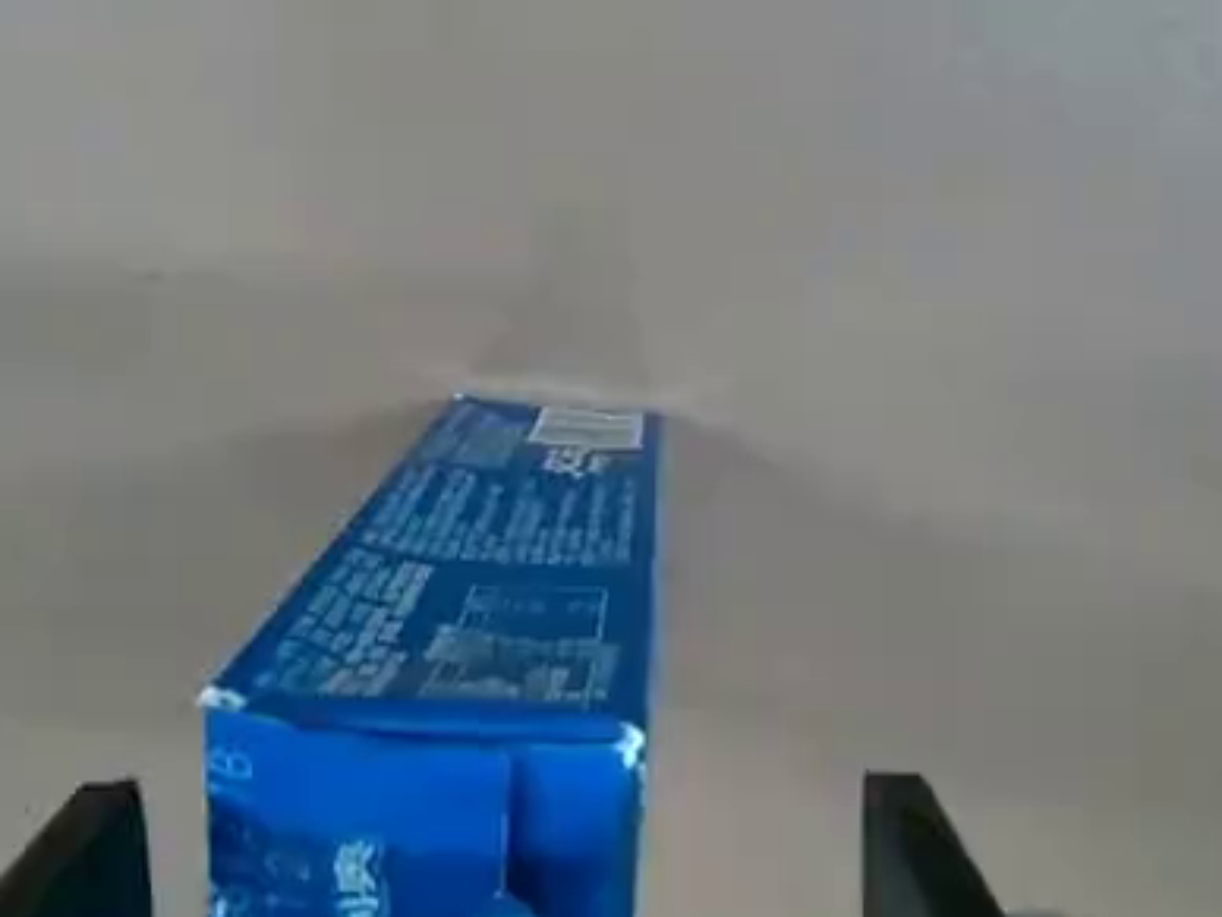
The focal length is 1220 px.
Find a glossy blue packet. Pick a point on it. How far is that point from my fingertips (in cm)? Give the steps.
Where the fingertips would meet: pixel (516, 786), depth ≈ 15.6 cm
Glossy blue packet: pixel (423, 887), depth ≈ 14.2 cm
Ahead = object depth - fingertip depth = 14.2 - 15.6 = -1.4 cm
Right of the fingertips ≈ -1.0 cm
Down from the fingertips ≈ 0.7 cm
Straight-line distance = sqrt(ahead^2 + right^2 + down^2) = sqrt((-1.4)^2 + (-1.0)^2 + 0.7^2) = 1.9 cm
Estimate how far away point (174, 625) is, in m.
0.324
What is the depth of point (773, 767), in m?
0.326
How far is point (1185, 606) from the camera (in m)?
0.315
